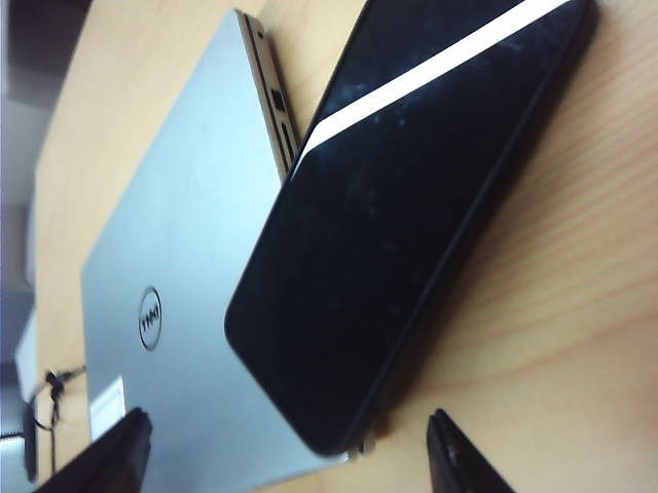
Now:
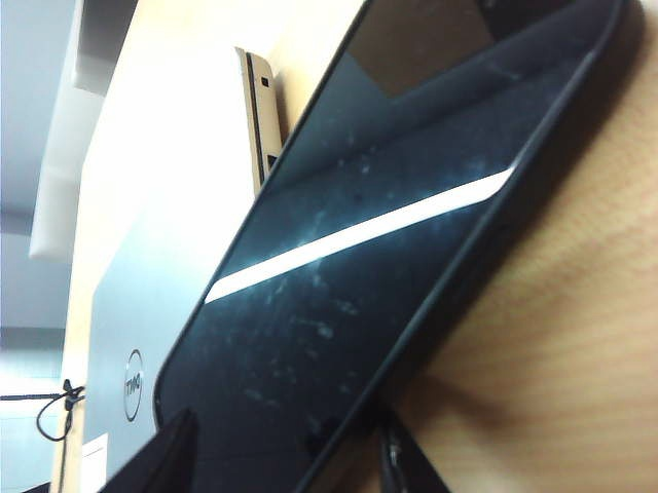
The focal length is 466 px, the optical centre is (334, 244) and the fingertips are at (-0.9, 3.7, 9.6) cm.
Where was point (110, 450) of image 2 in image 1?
[128, 388]
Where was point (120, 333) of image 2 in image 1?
[125, 284]
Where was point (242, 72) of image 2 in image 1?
[241, 28]
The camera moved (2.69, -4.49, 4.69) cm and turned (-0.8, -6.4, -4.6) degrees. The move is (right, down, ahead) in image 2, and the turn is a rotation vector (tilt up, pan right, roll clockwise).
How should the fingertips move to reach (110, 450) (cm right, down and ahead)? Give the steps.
Match in image 1: (128, 388)
Lens distortion: small
With the camera's turn undone = (128, 388) rotated by (0.8, 6.4, 4.6) degrees = (178, 361)
Parallax in y = 361 - 450 = -89 px
Pixels from centre = 361 - 244 = 117 px
Depth = (focal length * move down - pixels from centre * move ahead) / parallax = (466 * (-4.49) - 117 * 4.69) / (-89) = (-2092.34 - 548.73) / (-89) = -2641.07 / (-89) = 29.7 cm
Right of the camera ≈ -14.2 cm
Down from the camera ≈ 13.0 cm
Offset = (right, down, depth) - fingertips = (-14.2, 13.0, 29.7) - (-0.9, 3.7, 9.6) = (-13.3, 9.3, 20.1) cm
Would the fingertips close on that exact spot? no
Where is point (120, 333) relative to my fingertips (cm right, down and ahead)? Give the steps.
Match in image 1: (125, 284)
Lens distortion: small
With the camera's turn undone = (125, 284) rotated by (0.8, 6.4, 4.6) degrees = (183, 262)
Parallax in y = 262 - 333 = -71 px
Pixels from centre = 262 - 244 = 18 px
Depth = (focal length * move down - pixels from centre * move ahead) / parallax = (466 * (-4.49) - 18 * 4.69) / (-71) = (-2092.34 - 84.42) / (-71) = -2176.76 / (-71) = 30.7 cm
Right of the camera ≈ -13.9 cm
Down from the camera ≈ 5.8 cm
Offset = (right, down, depth) - fingertips = (-13.9, 5.8, 30.7) - (-0.9, 3.7, 9.6) = (-13.0, 2.1, 21.1) cm
Would the fingertips close on that exact spot? no
